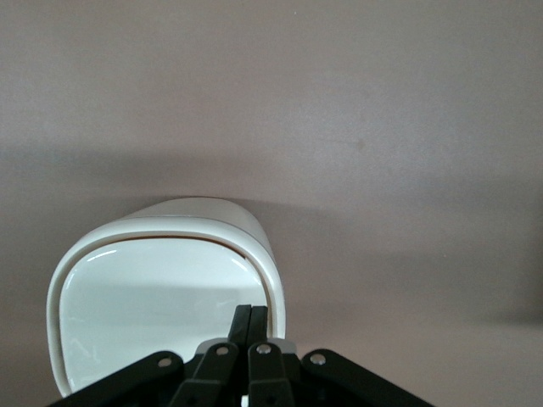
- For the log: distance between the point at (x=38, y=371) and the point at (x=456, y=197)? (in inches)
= 17.9
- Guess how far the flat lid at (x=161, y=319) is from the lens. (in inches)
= 7.2
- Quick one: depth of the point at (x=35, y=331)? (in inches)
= 12.6
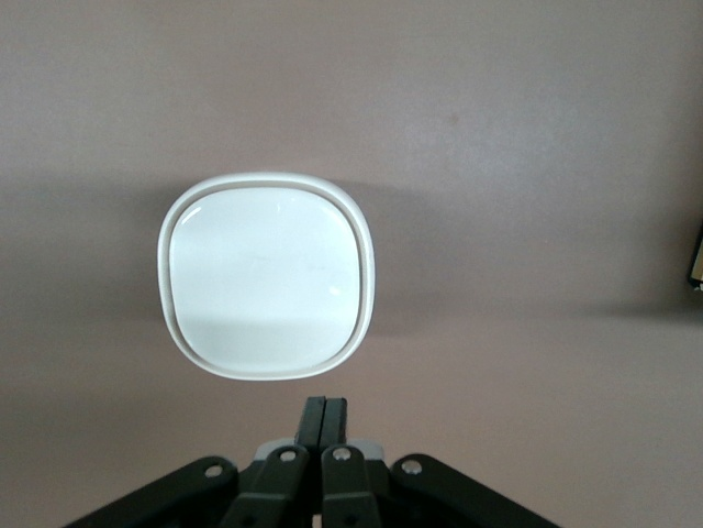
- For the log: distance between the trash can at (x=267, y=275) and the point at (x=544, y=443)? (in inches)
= 14.7
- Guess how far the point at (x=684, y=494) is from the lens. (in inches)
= 18.9
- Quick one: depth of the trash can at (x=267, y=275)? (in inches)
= 10.2
